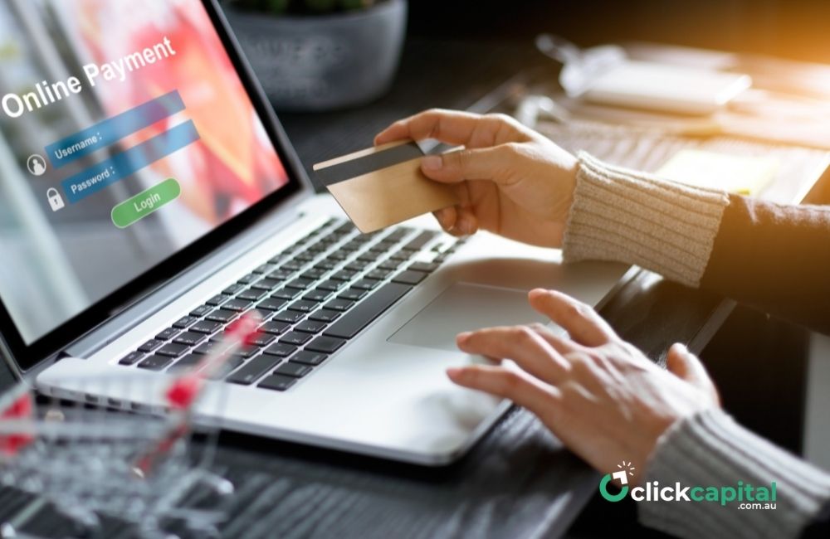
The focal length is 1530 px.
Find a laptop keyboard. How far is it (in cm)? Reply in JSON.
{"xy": [298, 303], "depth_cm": 91.3}
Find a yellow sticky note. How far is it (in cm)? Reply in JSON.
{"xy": [720, 171], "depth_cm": 108.1}
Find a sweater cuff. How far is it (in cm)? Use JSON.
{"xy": [642, 221], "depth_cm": 96.1}
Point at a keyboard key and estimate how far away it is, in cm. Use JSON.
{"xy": [367, 311], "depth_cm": 90.5}
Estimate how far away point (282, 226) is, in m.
1.03
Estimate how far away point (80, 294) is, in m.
0.88
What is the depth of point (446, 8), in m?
1.62
